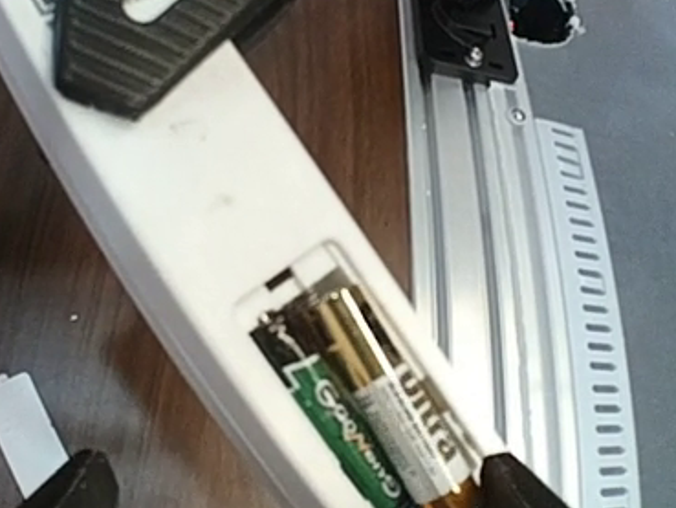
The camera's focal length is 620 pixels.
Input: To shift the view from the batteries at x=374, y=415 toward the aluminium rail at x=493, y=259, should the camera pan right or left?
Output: right
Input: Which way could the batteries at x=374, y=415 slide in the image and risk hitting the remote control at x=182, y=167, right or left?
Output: left
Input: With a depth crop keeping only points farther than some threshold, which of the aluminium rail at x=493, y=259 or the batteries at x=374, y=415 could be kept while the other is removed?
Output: the aluminium rail
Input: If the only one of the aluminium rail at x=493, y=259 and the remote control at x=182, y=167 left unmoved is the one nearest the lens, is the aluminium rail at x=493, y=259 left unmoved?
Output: no
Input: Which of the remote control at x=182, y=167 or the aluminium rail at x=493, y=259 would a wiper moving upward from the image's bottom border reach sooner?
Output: the aluminium rail
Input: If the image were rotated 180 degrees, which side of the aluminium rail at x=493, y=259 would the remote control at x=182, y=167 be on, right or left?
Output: right
